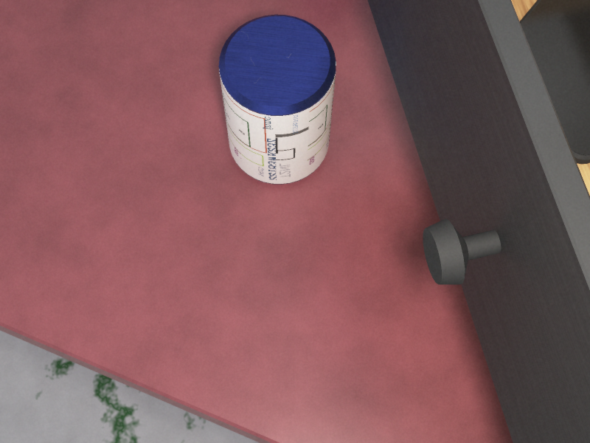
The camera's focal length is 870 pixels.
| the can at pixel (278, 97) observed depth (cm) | 53 |
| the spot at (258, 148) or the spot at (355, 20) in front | spot at (258, 148) |
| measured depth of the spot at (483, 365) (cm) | 58 |
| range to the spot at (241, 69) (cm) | 54 |
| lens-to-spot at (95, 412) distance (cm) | 144 |
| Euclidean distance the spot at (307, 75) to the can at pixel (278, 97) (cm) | 2 |
